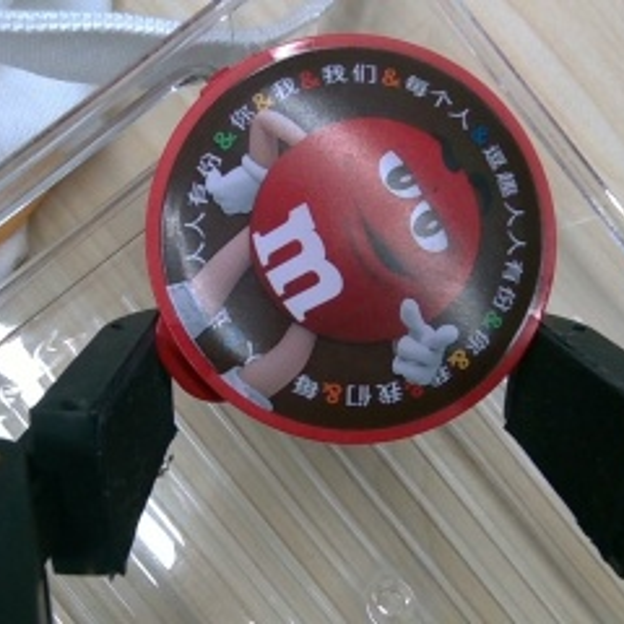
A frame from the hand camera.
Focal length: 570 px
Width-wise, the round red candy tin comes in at 5.6 cm.
